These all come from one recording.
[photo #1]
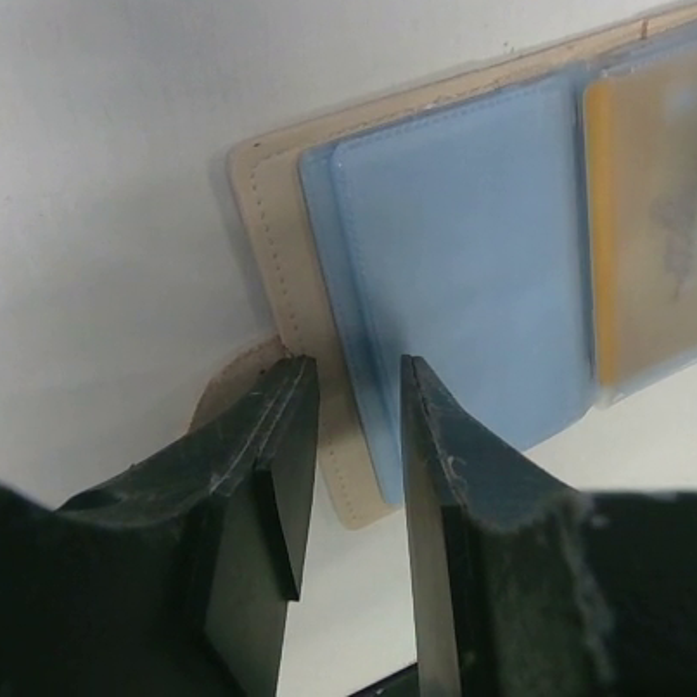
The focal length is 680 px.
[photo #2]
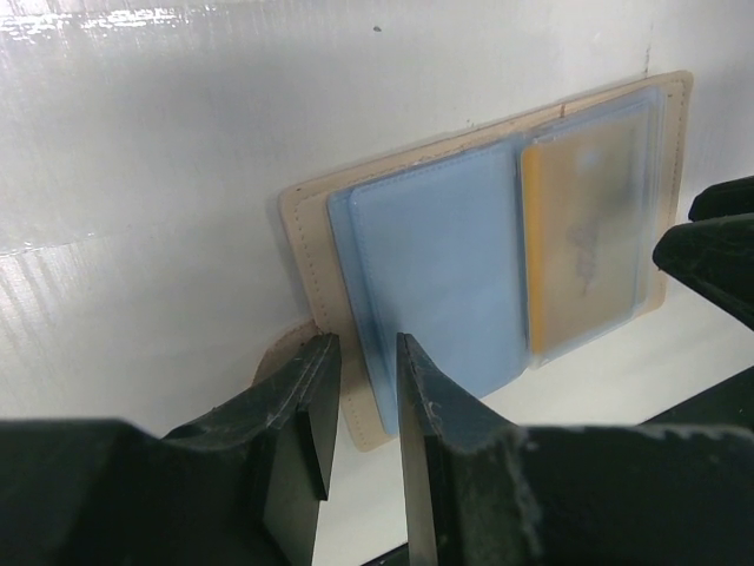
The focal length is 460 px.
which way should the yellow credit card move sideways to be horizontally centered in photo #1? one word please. left
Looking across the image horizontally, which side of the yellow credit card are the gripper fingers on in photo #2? left
